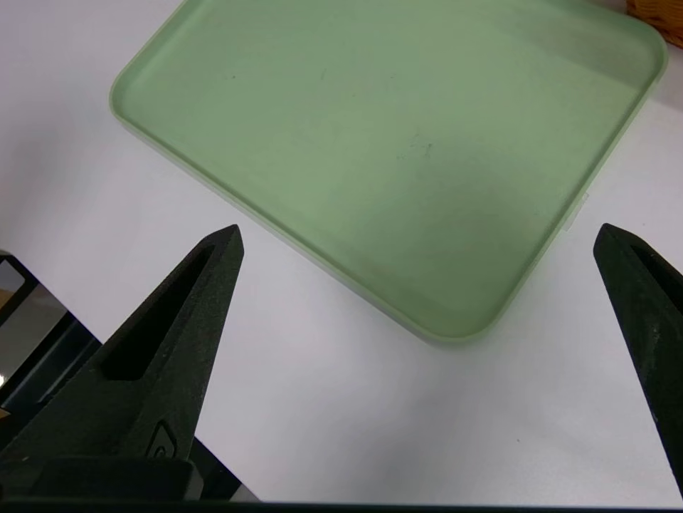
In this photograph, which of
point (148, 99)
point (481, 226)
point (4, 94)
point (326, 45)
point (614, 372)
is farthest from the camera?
point (4, 94)

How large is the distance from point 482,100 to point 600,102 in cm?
8.2

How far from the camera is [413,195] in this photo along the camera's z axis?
325 millimetres

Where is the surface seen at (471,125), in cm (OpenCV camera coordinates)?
(9.5, -9.6, 33.0)

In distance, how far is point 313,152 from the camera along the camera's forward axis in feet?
1.171

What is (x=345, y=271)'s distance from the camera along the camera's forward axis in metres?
0.321

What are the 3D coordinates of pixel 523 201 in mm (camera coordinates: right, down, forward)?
(123, -37, 303)

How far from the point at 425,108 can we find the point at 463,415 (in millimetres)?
220

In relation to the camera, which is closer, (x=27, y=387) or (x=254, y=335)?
(x=254, y=335)

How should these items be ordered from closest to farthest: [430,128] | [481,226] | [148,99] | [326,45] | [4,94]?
[481,226]
[430,128]
[326,45]
[148,99]
[4,94]

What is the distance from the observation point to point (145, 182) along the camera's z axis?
0.392 m

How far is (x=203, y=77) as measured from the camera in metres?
0.409

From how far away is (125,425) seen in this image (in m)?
0.066

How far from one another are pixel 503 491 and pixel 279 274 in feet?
0.654

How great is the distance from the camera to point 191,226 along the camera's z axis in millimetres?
367

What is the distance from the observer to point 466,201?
1.029 ft

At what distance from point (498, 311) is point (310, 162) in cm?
17.7

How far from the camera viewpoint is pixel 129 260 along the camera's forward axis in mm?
371

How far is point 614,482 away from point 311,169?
28.1cm

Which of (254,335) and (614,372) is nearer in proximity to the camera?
(614,372)

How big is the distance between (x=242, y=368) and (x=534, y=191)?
232mm

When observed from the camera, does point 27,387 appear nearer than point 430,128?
No

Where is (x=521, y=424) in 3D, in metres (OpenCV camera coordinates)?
(0.107, 0.099, 0.264)
